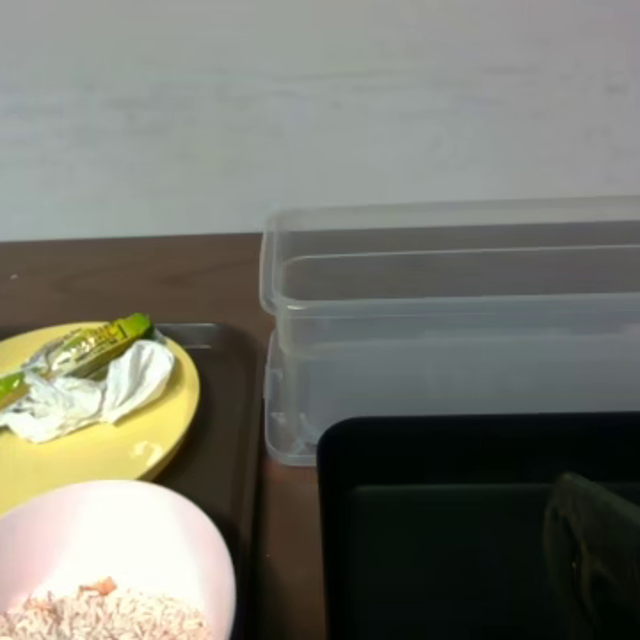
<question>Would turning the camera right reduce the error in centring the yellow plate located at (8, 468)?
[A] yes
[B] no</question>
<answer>B</answer>
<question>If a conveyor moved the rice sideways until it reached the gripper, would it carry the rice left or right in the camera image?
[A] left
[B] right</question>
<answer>B</answer>
